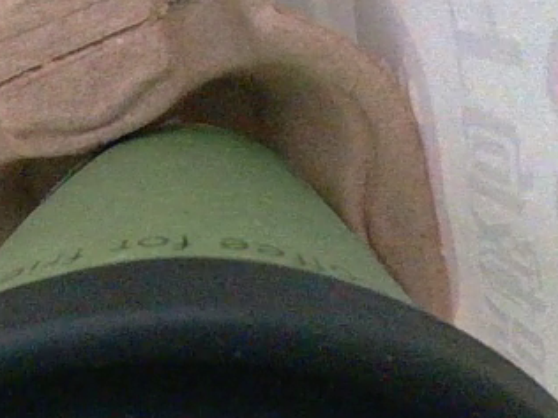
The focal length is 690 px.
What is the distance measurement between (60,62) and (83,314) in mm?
87

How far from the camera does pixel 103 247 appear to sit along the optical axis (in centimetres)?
6.7

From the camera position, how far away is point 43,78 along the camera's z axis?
12.6 centimetres

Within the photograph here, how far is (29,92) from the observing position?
12.6cm

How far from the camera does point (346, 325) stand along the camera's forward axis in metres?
0.054

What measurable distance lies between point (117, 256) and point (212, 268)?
0.041ft

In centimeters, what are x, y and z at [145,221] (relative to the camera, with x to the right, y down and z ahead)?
(-1.5, 0.1, 7.5)

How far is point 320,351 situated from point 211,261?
12 mm

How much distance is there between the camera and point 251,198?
0.291 ft

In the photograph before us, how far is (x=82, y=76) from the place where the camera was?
0.416ft

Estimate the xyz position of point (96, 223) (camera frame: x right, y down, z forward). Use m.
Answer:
(-0.021, 0.002, 0.077)

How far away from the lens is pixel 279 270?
58 millimetres

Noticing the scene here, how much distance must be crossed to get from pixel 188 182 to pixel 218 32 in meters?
0.047

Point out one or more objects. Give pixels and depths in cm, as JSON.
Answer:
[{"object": "takeout coffee", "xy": [186, 230], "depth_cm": 7.2}, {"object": "brown pulp cup carrier", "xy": [82, 11], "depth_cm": 12.3}]

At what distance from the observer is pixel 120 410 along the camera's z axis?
5.1 cm
